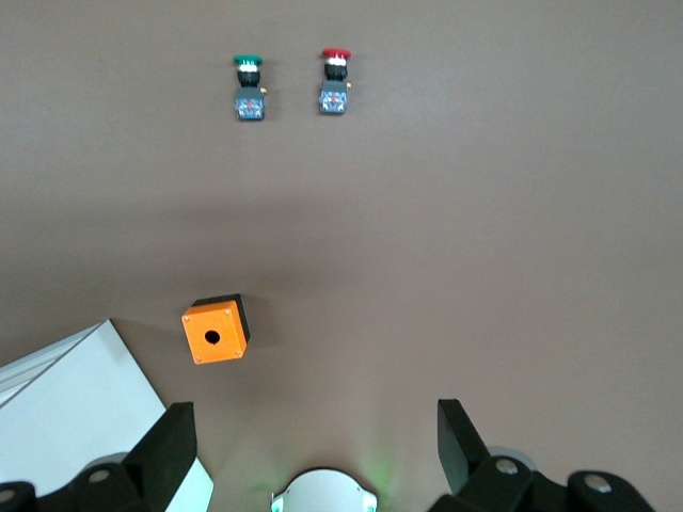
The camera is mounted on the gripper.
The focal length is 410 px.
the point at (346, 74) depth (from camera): 54 cm
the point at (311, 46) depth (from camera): 55 cm
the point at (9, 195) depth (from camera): 59 cm
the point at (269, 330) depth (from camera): 66 cm
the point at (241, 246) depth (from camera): 62 cm
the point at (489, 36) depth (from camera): 55 cm
